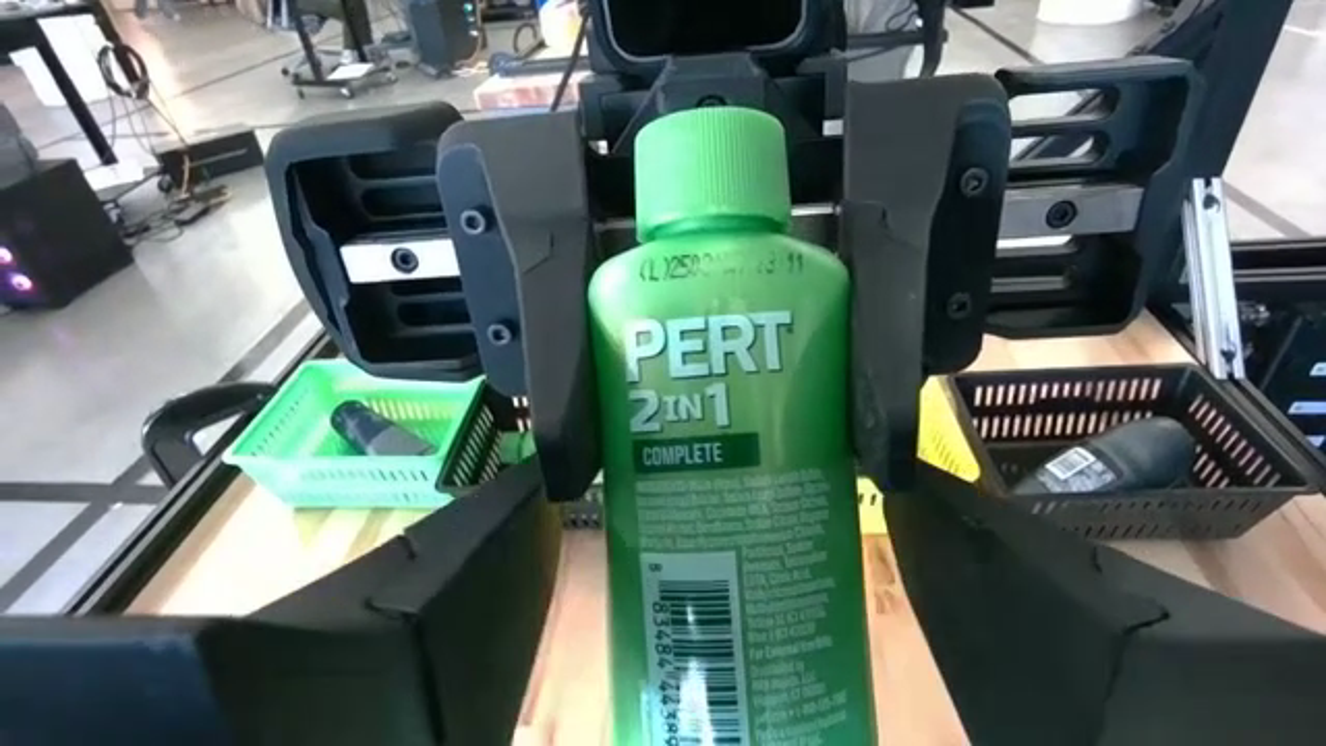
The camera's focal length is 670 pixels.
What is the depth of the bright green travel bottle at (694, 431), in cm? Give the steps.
Physical span ≈ 3.2 cm
Endpoints: (603, 436), (845, 423)
Apparent span = sqrt((845 - 603)^2 + (436 - 423)^2) = 242 px
Distance = focal length * physical span / apparent span = 670 * 3.2 / 242 = 8.9 cm
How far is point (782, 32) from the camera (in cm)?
15.0
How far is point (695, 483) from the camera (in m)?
0.086
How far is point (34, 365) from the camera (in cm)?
241.2
